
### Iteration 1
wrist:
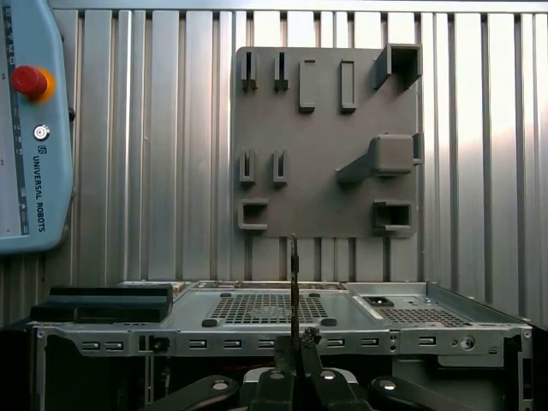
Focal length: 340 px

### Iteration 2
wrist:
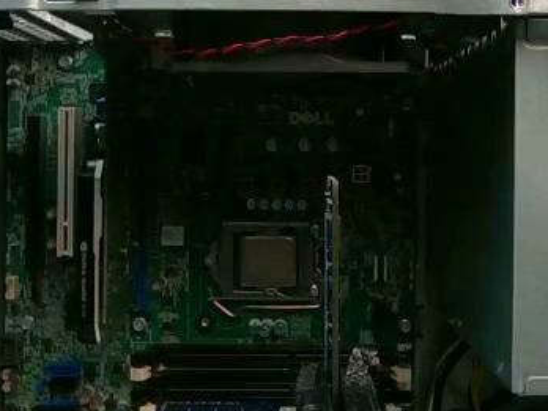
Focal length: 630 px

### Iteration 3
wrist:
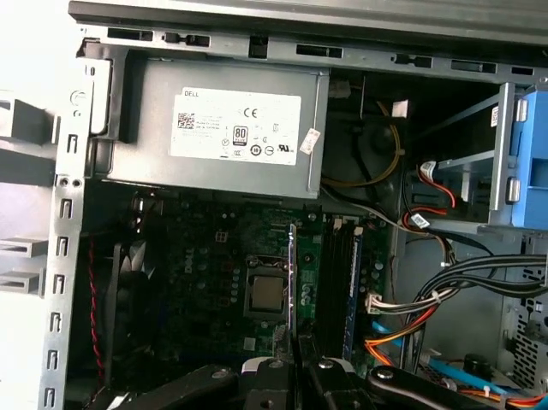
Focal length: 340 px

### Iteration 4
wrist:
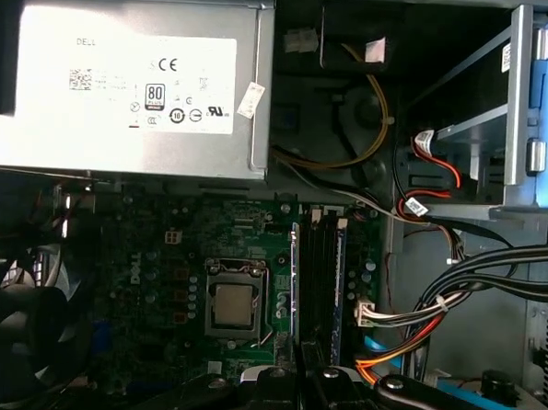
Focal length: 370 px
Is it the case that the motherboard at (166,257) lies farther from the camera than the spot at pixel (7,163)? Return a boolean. True
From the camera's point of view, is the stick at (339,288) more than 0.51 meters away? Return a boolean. False
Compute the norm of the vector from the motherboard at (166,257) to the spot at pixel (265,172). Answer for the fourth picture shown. Approximately 0.175 meters
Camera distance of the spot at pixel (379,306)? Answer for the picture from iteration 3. Approximately 0.320 meters
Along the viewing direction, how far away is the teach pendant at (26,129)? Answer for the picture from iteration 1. Approximately 0.349 meters
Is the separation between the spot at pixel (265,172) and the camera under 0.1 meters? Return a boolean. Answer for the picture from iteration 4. False
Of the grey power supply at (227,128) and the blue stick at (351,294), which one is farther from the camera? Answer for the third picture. The blue stick
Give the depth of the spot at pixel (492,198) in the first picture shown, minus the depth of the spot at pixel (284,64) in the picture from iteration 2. 0.164 meters
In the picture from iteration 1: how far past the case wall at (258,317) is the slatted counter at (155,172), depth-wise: Approximately 0.140 meters
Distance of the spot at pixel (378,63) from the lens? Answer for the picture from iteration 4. Approximately 0.163 meters
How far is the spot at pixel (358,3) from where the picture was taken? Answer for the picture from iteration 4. Approximately 0.159 meters
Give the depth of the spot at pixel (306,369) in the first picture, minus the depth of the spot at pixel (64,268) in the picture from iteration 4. -0.113 meters
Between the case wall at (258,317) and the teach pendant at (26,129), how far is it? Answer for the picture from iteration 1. Approximately 0.312 meters
